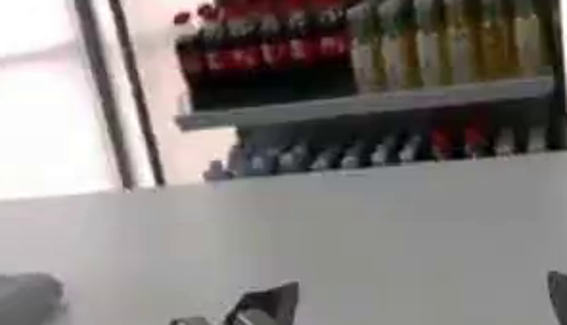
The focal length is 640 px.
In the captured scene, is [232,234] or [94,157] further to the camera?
[94,157]

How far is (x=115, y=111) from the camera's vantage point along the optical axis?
7.941ft

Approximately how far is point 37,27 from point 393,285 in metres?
2.351

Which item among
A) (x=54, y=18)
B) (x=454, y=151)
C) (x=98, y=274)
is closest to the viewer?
(x=98, y=274)

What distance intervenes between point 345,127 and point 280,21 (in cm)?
33.9

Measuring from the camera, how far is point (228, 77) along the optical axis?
1.552 m

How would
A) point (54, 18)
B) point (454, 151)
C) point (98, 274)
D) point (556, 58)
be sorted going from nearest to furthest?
point (98, 274) < point (556, 58) < point (454, 151) < point (54, 18)

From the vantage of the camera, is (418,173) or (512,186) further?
(418,173)

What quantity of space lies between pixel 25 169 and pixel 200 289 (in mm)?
2435

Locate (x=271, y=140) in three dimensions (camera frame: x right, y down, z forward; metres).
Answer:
(-0.026, -0.059, 1.752)

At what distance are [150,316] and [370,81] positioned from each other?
1049 mm

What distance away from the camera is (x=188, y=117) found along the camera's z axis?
158.5cm

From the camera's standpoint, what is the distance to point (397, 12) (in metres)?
1.359

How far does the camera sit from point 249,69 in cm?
151.8

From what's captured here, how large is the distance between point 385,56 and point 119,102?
1.304 metres

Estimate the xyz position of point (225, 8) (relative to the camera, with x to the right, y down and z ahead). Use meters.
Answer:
(-0.132, -0.371, 1.583)

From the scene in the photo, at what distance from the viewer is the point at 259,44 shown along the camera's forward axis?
149.0 cm

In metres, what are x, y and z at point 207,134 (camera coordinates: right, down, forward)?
(-0.251, -0.097, 2.319)

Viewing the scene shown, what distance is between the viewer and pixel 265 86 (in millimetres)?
1546

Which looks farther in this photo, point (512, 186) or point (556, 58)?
point (556, 58)

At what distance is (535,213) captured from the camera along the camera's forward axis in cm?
44.5

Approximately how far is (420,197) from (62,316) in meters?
0.280

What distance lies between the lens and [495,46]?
4.208ft
